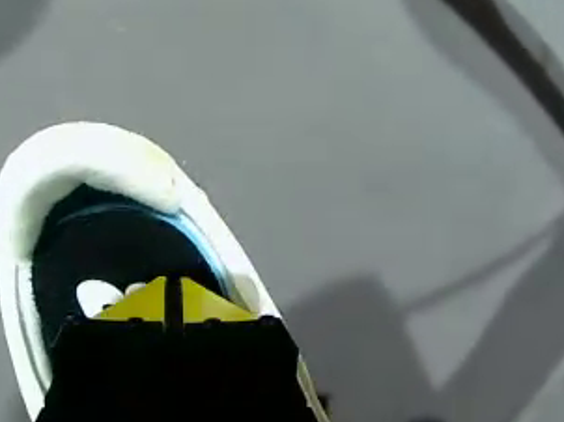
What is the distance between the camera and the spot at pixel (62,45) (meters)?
The camera is 0.196 meters from the spot at pixel (62,45).
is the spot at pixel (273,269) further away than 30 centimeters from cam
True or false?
false
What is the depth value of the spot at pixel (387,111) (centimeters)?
About 25.1 centimeters from the camera.
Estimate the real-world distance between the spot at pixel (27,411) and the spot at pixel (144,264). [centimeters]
My estimate is 13.6 centimeters.
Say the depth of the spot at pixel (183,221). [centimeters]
10.4 centimeters, roughly.
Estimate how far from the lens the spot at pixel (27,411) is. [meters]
Depth: 0.154 meters.
